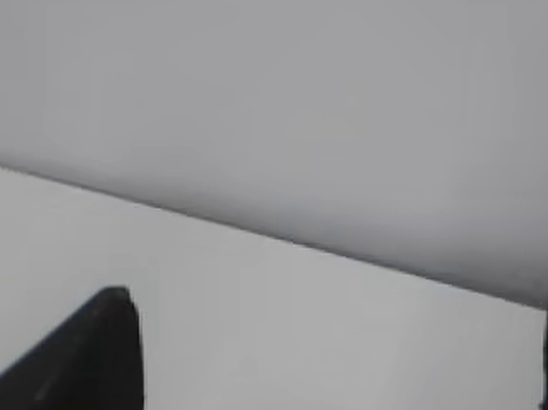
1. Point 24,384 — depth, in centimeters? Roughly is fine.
9 cm.
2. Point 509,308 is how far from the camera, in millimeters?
422 mm.
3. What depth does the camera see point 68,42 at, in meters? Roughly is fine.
0.43 m.
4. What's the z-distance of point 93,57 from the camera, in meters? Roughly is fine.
0.43 m.
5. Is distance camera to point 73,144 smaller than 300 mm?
No.
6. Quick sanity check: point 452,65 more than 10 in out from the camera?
Yes.
